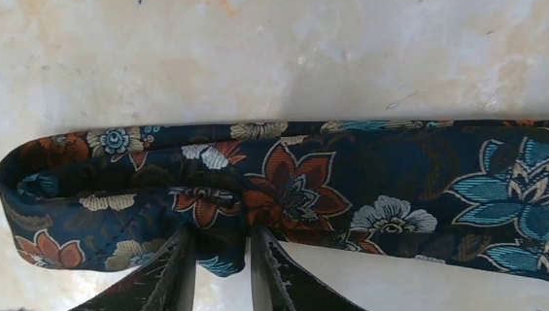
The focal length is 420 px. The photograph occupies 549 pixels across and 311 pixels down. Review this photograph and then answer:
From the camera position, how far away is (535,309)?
0.138m

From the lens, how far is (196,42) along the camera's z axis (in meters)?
0.139

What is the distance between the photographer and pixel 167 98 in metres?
0.147

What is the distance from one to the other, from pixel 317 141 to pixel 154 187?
0.059 m

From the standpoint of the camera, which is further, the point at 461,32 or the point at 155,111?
the point at 155,111

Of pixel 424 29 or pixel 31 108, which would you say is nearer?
pixel 424 29

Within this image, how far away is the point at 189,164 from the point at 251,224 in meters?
0.029

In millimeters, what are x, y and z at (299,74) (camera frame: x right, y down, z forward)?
(7, -25, 134)

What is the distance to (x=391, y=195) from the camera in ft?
0.410

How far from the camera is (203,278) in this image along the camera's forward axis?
16.3cm

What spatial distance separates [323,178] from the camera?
0.422ft

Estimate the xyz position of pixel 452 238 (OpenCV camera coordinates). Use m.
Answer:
(0.051, 0.024, 0.126)

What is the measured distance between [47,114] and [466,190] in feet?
0.494

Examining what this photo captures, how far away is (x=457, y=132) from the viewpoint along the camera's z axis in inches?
4.69

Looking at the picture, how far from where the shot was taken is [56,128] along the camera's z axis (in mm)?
160

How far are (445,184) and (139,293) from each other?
86 millimetres

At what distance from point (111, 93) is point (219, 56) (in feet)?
0.146

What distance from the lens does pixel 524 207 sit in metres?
0.118

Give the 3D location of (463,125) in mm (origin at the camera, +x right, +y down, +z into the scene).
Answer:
(52, -8, 122)

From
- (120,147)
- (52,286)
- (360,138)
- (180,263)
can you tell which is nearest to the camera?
(180,263)

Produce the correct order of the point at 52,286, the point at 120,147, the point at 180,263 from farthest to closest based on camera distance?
1. the point at 52,286
2. the point at 120,147
3. the point at 180,263

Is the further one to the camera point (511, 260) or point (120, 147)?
point (120, 147)

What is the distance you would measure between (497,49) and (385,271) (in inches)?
3.00
